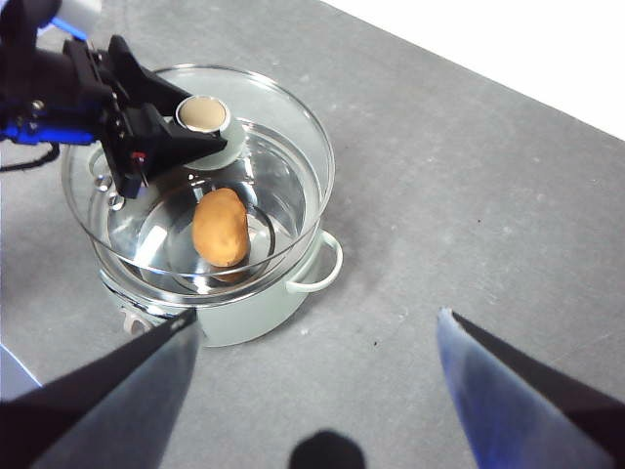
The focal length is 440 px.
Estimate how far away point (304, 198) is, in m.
0.480
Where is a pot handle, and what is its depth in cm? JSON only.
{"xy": [294, 287], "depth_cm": 43.3}
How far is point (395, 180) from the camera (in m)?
0.653
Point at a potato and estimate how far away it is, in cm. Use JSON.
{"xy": [220, 236], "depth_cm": 47.4}
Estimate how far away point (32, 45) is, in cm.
30.6
